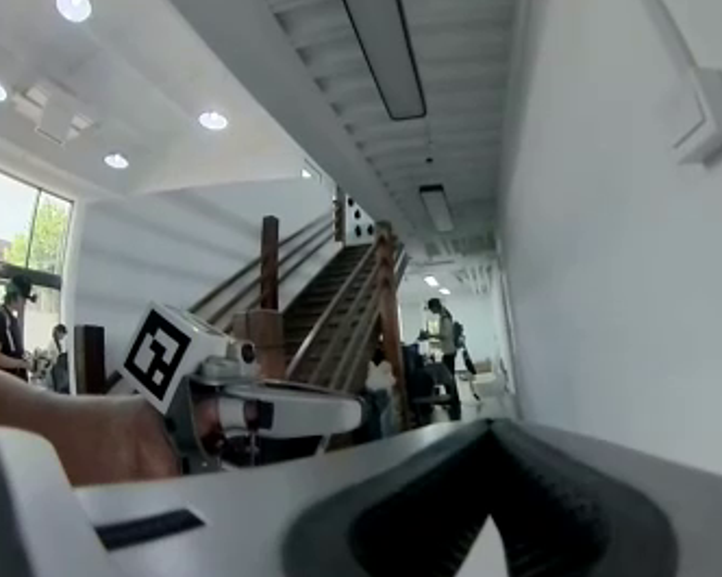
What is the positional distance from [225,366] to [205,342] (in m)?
0.03

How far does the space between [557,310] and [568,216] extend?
0.46 metres

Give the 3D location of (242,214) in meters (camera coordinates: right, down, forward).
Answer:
(-1.283, -0.752, 3.638)

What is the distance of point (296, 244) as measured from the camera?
464.3 centimetres

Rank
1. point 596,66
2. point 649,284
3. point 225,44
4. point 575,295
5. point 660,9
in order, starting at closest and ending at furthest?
1. point 660,9
2. point 649,284
3. point 596,66
4. point 575,295
5. point 225,44

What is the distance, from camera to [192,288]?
2965mm

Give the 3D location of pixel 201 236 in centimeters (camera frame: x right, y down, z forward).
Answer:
(-147.2, -44.1, 311.2)

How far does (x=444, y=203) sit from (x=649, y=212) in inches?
94.61

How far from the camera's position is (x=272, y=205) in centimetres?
413.6

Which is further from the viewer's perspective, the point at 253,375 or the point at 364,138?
the point at 364,138

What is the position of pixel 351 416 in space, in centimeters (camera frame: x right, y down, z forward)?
(-1.1, 10.0, 26.2)

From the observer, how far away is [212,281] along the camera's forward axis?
125.82 inches

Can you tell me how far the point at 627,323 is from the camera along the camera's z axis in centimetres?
52.1

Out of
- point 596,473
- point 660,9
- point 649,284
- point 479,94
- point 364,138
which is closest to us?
point 596,473

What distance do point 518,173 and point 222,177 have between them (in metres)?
3.29

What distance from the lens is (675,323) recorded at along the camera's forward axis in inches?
13.43

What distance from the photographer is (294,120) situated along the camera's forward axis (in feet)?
6.04

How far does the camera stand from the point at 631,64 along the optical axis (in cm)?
33.3

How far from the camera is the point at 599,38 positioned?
41.9cm

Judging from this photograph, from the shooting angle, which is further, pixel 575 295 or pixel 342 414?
pixel 575 295

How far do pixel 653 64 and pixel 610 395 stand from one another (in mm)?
770

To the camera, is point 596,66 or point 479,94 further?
point 479,94

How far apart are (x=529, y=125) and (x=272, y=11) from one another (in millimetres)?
1294
